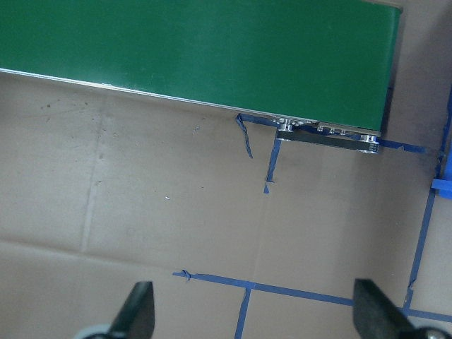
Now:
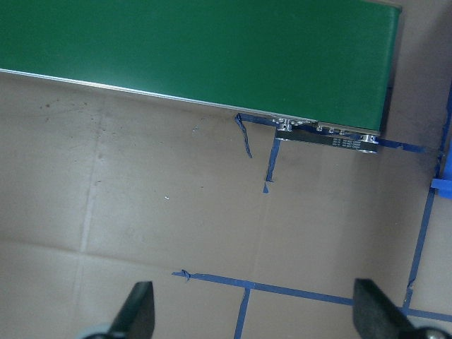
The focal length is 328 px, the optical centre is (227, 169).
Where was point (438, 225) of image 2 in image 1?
[438, 226]
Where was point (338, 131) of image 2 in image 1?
[339, 131]
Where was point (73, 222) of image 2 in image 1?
[74, 222]
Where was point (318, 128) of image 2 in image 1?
[319, 129]
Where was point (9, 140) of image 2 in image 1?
[9, 140]
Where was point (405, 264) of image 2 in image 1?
[405, 264]
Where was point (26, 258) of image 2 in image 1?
[26, 258]
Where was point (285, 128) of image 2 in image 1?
[286, 128]
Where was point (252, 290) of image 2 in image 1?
[252, 290]
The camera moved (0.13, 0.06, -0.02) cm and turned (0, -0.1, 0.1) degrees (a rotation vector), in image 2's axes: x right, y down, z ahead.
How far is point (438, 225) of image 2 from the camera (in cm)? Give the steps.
In image 1: (438, 226)
Lens distortion: small
With the camera's turn undone = (438, 226) rotated by (0, 0.1, -0.1) degrees = (439, 226)
Disparity in x = 439 - 438 = 1 px, too small to triangulate
Depth ~ 48.4 cm
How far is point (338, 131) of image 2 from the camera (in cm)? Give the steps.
In image 1: (339, 131)
Lens distortion: small
With the camera's turn undone = (339, 131) rotated by (0, 0.1, -0.1) degrees = (340, 131)
Disparity in x = 340 - 338 = 2 px, too small to triangulate
Depth ~ 40.7 cm
